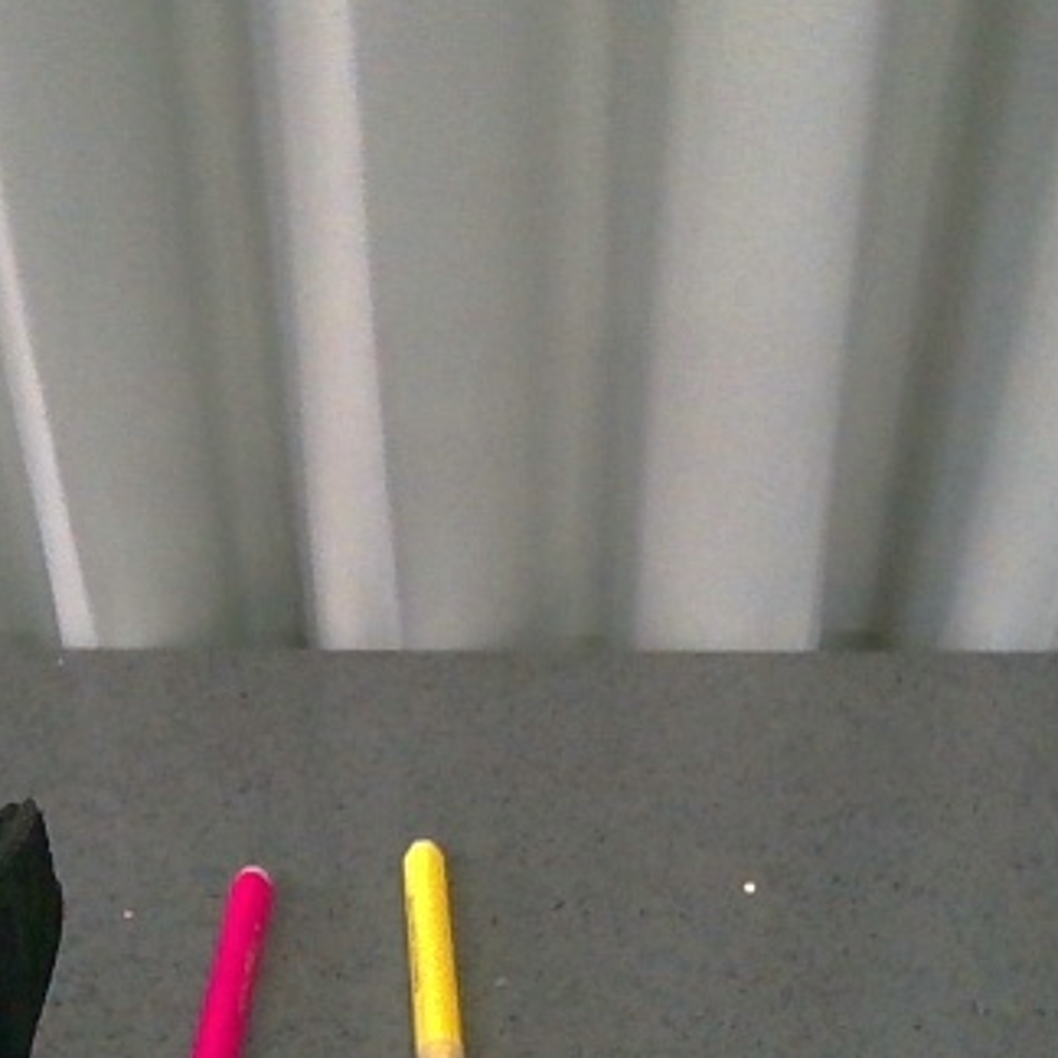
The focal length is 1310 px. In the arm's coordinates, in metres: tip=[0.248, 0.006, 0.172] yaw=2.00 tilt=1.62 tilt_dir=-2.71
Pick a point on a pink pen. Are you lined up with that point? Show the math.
Pink pen: at (217, 1007)
Where the gripper would land if it went straight down: below the picture
Error right in the picture ≈ -0.099 m
Error up in the picture ≈ 0.245 m
Picture right, in the arm's axes = (cos(yaw), sin(yaw)) = (cos(2.00), sin(2.00)) = (-0.416, 0.909)
Picture up, in the arm's axes = (-sin(yaw), cos(yaw)) = (-0.909, -0.416)
Move = error right × picture right + error up × picture up = -0.099 × (-0.416, 0.909) + 0.245 × (-0.909, -0.416) = (-0.182, -0.192) m
Goal = tip + move = (0.248, 0.006) + (-0.182, -0.192) = (0.066, -0.186) m
Distance to move = √((-0.182)² + (-0.192)²) = 0.265 m
Lined up (within 0.02 m)? 0.265 ≥ 0.02, so no
